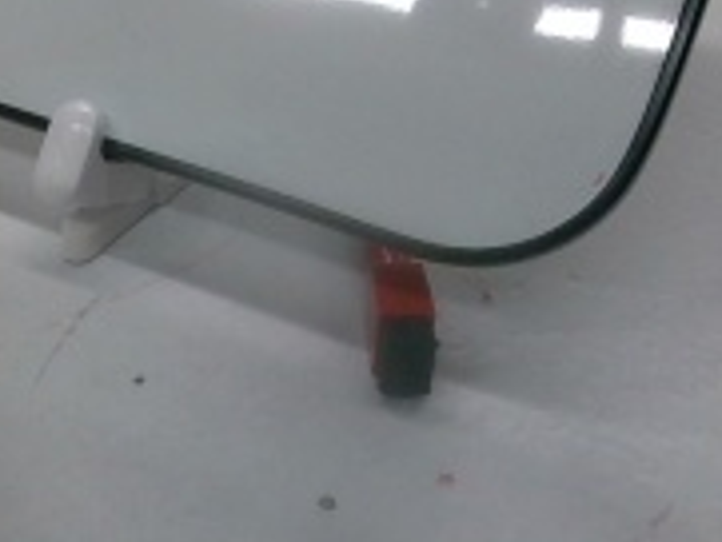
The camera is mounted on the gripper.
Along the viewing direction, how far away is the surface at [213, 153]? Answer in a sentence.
The distance from the camera to the surface at [213, 153] comes out to 17.6 centimetres.
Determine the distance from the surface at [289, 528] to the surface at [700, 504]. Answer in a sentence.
Measured point to point, the surface at [289, 528] and the surface at [700, 504] are 7.2 centimetres apart.
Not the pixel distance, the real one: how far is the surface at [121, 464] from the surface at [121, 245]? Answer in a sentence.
From the surface at [121, 464] to the surface at [121, 245] it is 6.3 centimetres.
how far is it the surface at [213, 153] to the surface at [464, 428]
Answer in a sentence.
The straight-line distance between the surface at [213, 153] and the surface at [464, 428] is 7.4 centimetres.
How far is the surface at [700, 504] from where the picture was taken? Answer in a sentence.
The surface at [700, 504] sits 15.7 centimetres from the camera.
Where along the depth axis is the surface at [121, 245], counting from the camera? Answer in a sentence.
Relative to the camera, the surface at [121, 245] sits at a depth of 19.9 centimetres.
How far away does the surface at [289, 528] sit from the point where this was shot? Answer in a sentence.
Along the camera's viewing axis, the surface at [289, 528] is 14.6 centimetres out.
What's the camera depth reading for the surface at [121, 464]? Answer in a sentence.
Seen from the camera, the surface at [121, 464] lies at a depth of 15.3 centimetres.
